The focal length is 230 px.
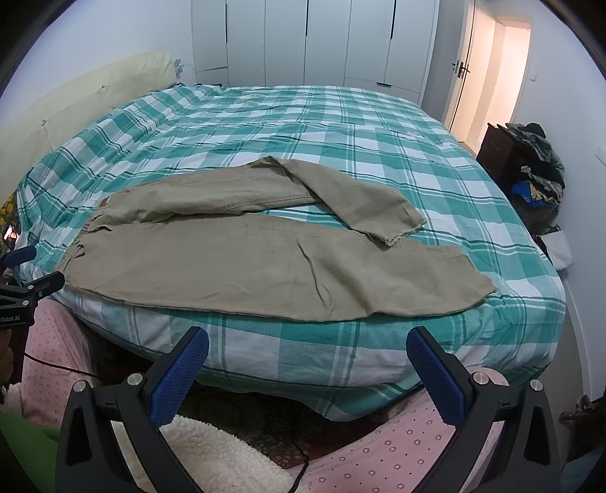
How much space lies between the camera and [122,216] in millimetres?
406

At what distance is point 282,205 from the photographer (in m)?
0.42

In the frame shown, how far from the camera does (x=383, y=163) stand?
57.6 centimetres

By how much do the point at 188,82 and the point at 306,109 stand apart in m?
1.85

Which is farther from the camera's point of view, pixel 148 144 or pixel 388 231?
pixel 148 144

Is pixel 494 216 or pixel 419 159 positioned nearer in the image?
pixel 494 216

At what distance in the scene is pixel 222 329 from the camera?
0.27 metres

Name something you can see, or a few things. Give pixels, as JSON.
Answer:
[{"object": "open door", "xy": [480, 68]}]

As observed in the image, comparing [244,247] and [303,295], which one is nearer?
[303,295]

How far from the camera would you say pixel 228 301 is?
30.4 centimetres

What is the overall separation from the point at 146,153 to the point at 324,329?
32.68 inches

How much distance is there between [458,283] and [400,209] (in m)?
0.18

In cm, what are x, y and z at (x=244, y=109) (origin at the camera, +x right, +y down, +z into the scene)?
(-28.8, -70.4, 89.5)

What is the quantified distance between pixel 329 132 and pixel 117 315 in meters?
0.76

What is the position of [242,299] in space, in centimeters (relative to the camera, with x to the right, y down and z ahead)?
(-8.7, 5.3, 30.8)

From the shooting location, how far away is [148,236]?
37.7 cm

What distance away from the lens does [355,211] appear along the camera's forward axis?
0.41 metres

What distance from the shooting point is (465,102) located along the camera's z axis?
1.68m
